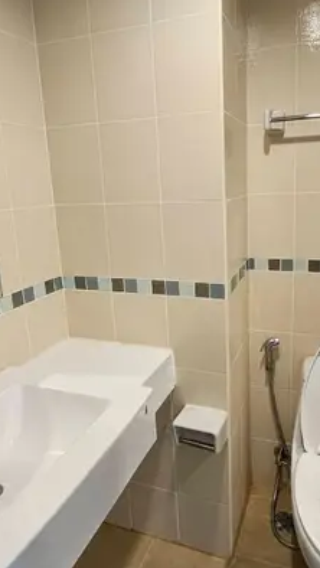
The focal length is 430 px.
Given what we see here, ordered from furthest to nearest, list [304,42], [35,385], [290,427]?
[290,427]
[304,42]
[35,385]

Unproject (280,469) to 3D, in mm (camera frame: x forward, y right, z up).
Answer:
(1855, 525, -803)

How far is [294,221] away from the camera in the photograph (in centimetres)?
163

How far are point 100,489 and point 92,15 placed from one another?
1345mm

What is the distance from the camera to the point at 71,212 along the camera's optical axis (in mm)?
1531

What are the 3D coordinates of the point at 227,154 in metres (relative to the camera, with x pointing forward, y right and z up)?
(1.31, 0.21, 0.40)

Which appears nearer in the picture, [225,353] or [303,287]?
[225,353]

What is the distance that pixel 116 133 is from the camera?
4.54 feet

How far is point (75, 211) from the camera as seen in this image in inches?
59.9

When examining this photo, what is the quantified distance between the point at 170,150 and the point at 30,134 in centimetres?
49

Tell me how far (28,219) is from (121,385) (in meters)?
0.64

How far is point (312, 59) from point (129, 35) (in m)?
0.67

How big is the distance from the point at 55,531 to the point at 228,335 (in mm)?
803

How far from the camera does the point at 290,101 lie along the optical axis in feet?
5.06

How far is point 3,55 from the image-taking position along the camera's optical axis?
1309 millimetres

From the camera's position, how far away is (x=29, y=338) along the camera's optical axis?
1.46 metres

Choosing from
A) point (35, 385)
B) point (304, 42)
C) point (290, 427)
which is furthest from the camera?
point (290, 427)

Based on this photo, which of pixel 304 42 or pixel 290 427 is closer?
pixel 304 42

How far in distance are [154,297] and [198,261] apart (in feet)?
0.68

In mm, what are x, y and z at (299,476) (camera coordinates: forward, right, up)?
(1372, 449, -617)

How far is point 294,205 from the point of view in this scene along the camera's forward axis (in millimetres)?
1611

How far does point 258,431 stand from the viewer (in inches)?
74.5
